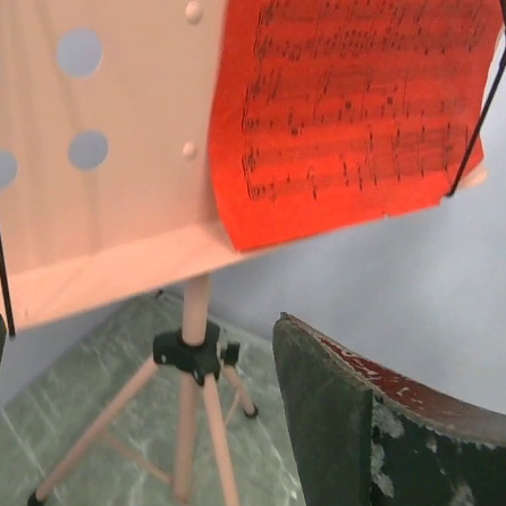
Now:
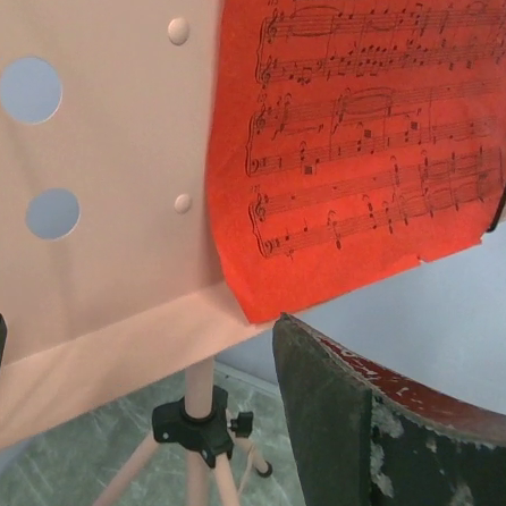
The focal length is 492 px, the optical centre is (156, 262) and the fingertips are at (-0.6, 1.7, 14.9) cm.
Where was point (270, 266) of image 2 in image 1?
[256, 207]
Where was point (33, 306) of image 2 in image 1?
[66, 223]
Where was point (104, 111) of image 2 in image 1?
[133, 73]
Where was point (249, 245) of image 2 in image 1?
[240, 189]
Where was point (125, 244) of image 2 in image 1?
[141, 179]
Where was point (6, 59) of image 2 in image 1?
[63, 29]
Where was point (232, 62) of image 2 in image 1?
[234, 39]
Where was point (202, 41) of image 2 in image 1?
[212, 21]
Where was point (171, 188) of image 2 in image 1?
[181, 138]
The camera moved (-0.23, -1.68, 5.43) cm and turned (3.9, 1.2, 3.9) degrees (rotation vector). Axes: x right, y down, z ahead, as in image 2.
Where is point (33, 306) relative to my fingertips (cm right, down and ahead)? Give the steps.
In image 1: (66, 223)
Lens distortion: small
With the camera's turn undone = (66, 223) rotated by (-3.9, -1.2, -3.9) degrees = (54, 263)
Parallax in y = 263 - 306 = -43 px
Pixels from centre = 263 - 262 = 1 px
Depth = (focal length * move down - pixels from centre * move ahead) / parallax = (492 * (-1.68) - 1 * 5.43) / (-43) = (-826.56 - 5.43) / (-43) = -831.99 / (-43) = 19.3 cm
Right of the camera = (x - centre x) * depth / focal length = (33 - 156) * 19.3 / 492 = -4.8 cm
Down from the camera = (y - centre y) * depth / focal length = (306 - 262) * 19.3 / 492 = 1.7 cm
Offset = (right, down, depth) - fingertips = (-4.8, 1.7, 19.3) - (-0.6, 1.7, 14.9) = (-4.2, 0.0, 4.4) cm
If I closed now, would that point be between the fingertips? no
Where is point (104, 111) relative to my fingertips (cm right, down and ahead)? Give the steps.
In image 1: (133, 73)
Lens distortion: small
With the camera's turn undone = (133, 73) rotated by (-3.9, -1.2, -3.9) degrees = (112, 113)
Parallax in x = 112 - 104 = 8 px, too small to triangulate
Depth by eye ~ 16.4 cm
Right of the camera = (x - centre x) * depth / focal length = (104 - 156) * 16.4 / 492 = -1.7 cm
Down from the camera = (y - centre y) * depth / focal length = (111 - 262) * 16.4 / 492 = -5.0 cm
Offset = (right, down, depth) - fingertips = (-1.7, -5.0, 16.4) - (-0.6, 1.7, 14.9) = (-1.1, -6.7, 1.5) cm
If I closed now, would that point be between the fingertips? no
